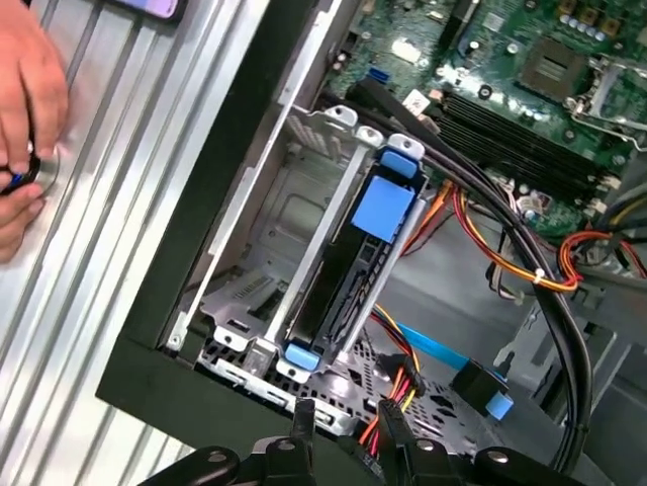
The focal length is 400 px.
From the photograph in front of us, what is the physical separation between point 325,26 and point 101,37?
27.9 cm

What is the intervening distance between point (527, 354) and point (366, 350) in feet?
0.40

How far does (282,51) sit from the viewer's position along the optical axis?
0.17 meters

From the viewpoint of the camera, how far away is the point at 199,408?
0.19 metres

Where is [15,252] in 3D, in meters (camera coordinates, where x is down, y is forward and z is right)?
(0.005, 0.372, -0.290)

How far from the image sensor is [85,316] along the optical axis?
375mm

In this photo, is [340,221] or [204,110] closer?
[340,221]

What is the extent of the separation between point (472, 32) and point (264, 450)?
334 mm

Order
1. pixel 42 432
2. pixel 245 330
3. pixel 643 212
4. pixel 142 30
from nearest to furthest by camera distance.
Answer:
pixel 245 330 < pixel 643 212 < pixel 142 30 < pixel 42 432

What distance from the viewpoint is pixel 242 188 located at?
18.4 cm

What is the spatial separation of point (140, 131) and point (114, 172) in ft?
0.15

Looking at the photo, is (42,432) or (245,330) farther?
(42,432)

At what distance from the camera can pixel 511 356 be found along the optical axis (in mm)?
290

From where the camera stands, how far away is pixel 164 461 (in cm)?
38.1

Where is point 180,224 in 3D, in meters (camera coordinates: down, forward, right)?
(-0.011, 0.181, -0.065)

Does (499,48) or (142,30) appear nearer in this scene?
(499,48)

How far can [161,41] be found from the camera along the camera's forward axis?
34.8cm

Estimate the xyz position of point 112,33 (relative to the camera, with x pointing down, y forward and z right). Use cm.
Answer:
(-18.9, 35.1, -18.7)

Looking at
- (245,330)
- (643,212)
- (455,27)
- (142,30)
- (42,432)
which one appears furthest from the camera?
(42,432)

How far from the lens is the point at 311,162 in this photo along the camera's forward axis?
1.126 feet

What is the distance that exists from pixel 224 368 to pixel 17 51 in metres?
0.32

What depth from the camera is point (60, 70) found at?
0.35 meters

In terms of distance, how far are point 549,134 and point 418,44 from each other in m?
0.13
